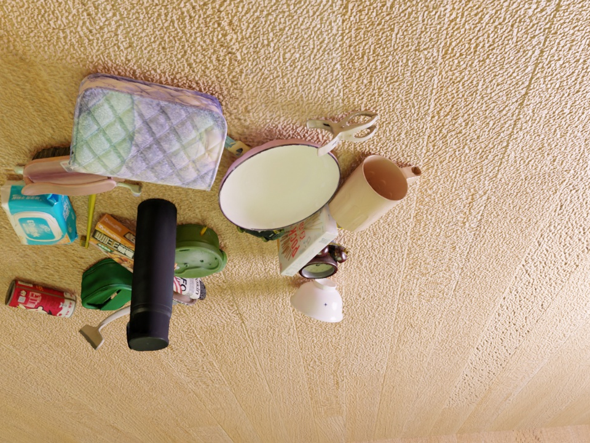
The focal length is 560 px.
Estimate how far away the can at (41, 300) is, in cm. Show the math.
Edges: (7, 291), (75, 305)
Actual span parallel to the image plane ≈ 14.5 cm
Span in pixels = √((75 − 7)² + (305 − 291)²) = 69 px
Depth = focal length × actual span / span in pixels = 560 × 14.5 / 69 = 117.7 cm
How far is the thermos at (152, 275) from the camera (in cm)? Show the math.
Edges: (159, 198), (146, 351)
Actual span parallel to the image plane ≈ 24.5 cm
Span in pixels = √((159 − 146)² + (351 − 198)²) = 154 px
Depth = focal length × actual span / span in pixels = 560 × 24.5 / 154 = 89.1 cm
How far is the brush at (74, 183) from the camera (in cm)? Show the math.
Edges: (23, 180), (116, 180)
Actual span parallel to the image plane ≈ 13.5 cm
Span in pixels = 116 − 23 = 93 px
Depth = focal length × actual span / span in pixels = 560 × 13.5 / 93 = 81.3 cm
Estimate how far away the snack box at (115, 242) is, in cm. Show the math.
Edges: (94, 226), (133, 255)
Actual span parallel to the image plane ≈ 8.6 cm
Span in pixels = √((133 − 94)² + (255 − 226)²) = 49 px
Depth = focal length × actual span / span in pixels = 560 × 8.6 / 49 = 98.3 cm
